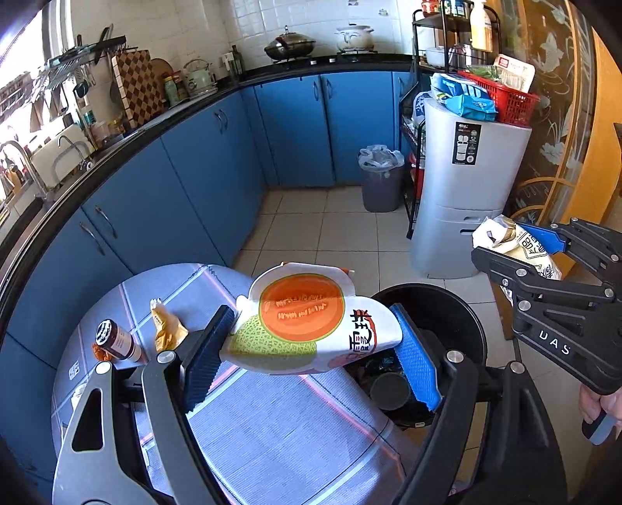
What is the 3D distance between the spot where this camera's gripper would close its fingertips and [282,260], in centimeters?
103.9

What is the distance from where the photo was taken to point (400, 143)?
1174mm

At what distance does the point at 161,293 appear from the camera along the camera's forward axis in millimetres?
332

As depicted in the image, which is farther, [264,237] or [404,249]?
[264,237]

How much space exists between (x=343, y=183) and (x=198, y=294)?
1.310 m

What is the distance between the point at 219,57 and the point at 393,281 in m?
1.740

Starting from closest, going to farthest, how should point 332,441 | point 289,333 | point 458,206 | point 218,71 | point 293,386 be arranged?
1. point 289,333
2. point 332,441
3. point 293,386
4. point 458,206
5. point 218,71

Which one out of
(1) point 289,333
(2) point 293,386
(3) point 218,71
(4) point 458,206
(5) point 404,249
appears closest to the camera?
(1) point 289,333

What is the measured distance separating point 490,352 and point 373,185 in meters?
0.960

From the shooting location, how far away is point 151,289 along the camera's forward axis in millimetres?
339

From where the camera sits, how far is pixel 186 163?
0.772 metres

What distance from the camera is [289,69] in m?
1.047

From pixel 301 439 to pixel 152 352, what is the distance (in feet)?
0.754

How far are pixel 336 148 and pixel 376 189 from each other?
0.352 m

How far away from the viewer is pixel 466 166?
568mm

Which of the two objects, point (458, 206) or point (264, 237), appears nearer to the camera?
point (458, 206)

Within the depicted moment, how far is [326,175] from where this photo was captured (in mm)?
1425

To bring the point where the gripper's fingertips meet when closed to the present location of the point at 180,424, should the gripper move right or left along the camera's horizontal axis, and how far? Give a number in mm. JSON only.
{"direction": "left", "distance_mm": 33}

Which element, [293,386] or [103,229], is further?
[103,229]

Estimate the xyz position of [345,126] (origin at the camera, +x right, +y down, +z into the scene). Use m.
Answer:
(0.193, -0.678, 1.185)

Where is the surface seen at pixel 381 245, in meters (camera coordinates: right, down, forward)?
(0.351, -0.025, 1.133)

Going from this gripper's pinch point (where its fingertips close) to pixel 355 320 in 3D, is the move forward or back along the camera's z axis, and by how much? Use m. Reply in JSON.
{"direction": "back", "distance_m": 0.029}

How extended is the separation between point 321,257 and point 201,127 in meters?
0.796

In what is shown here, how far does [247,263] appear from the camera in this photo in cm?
118.0

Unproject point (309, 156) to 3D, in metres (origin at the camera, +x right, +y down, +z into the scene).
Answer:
(-0.003, -0.557, 1.353)

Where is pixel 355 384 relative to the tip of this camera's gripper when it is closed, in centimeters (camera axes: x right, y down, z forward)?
(4.6, 10.0, 8.1)

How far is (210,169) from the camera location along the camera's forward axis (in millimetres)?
921
